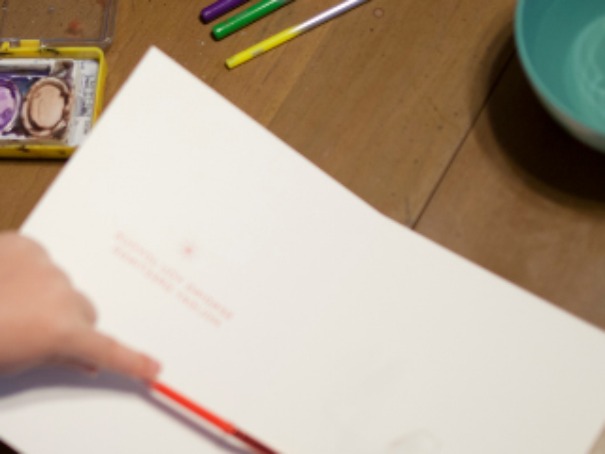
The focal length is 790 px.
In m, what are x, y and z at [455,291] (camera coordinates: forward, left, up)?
(0.51, -0.09, -0.04)

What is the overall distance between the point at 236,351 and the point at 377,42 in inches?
9.1

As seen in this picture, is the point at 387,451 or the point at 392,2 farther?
the point at 392,2

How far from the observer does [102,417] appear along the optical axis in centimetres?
45

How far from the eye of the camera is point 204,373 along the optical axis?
0.47m

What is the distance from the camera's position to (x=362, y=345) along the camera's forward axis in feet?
1.60

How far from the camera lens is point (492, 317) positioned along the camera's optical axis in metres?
0.51

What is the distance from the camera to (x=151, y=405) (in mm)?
457

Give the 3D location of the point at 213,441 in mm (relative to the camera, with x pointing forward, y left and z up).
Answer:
(459, 51, -125)

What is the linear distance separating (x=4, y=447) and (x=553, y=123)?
15.7 inches

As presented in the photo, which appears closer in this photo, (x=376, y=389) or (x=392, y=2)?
(x=376, y=389)

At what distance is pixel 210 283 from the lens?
1.59ft

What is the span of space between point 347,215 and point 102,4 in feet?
0.75

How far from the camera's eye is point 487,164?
1.77 ft

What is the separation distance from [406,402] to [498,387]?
5 centimetres

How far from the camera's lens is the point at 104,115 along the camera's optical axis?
0.50 m

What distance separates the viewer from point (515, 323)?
1.66 ft

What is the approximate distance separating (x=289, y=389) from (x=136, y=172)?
162 millimetres

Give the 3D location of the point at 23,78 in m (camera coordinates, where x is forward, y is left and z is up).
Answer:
(0.52, 0.19, 0.10)

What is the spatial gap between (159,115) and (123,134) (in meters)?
0.03
